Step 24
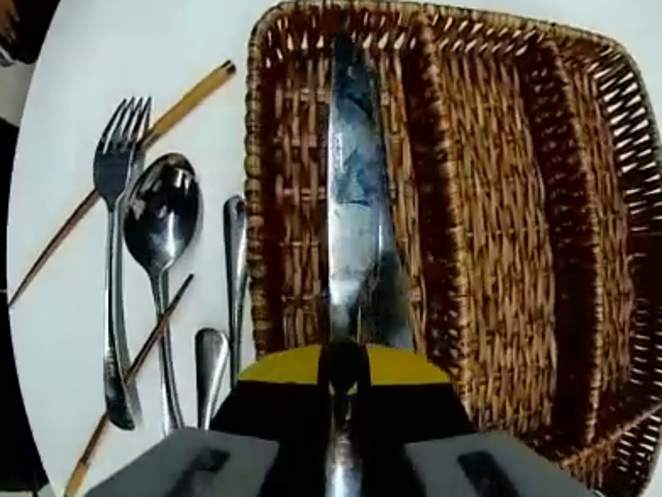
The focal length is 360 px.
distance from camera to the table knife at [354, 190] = 13 cm
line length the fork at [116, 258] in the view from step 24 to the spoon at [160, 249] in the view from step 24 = 4 cm
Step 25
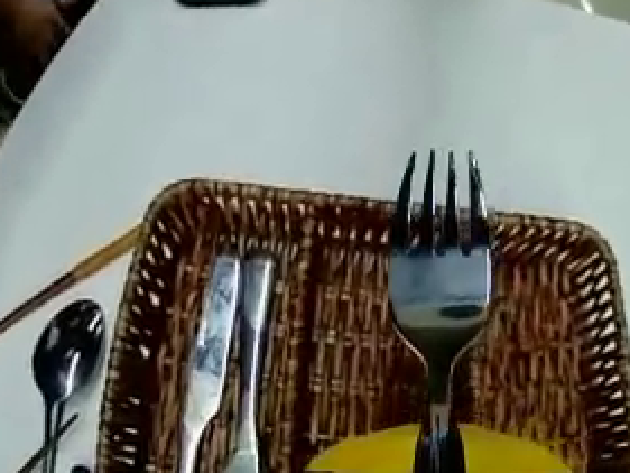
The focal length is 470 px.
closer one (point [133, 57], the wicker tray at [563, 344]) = the wicker tray at [563, 344]
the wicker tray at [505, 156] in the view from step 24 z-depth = 19 cm
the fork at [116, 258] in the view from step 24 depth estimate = 18 cm
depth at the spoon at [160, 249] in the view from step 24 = 18 cm
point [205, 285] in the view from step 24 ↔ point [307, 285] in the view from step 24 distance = 6 cm
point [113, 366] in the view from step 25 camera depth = 20 cm
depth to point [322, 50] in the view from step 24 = 18 cm
